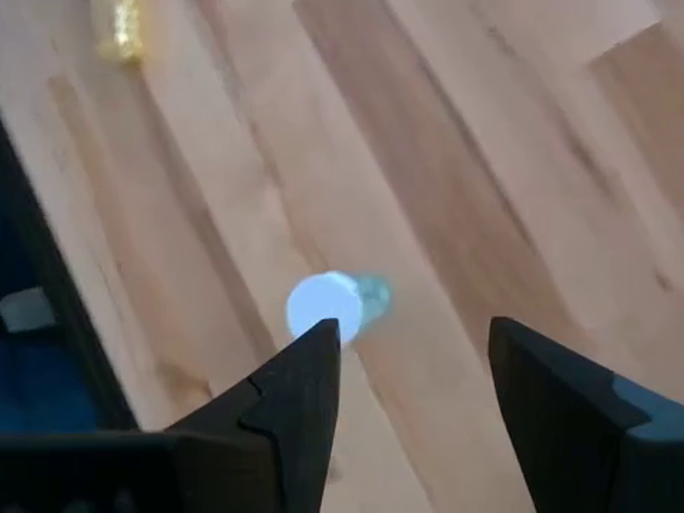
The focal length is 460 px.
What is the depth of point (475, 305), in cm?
20.9
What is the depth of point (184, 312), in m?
0.247
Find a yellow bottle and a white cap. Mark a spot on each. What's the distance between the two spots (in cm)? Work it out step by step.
Yellow bottle: pixel (127, 37), depth ≈ 24.3 cm
White cap: pixel (322, 298), depth ≈ 16.3 cm
Offset across the image ≈ 17.3 cm
Depth offset = 24.3 − 16.3 = 8.0 cm
Straight-line distance = √(offset across the image² + depth offset²) = √(17.3² + 8.0²) = 19.1 cm
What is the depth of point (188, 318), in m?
0.247
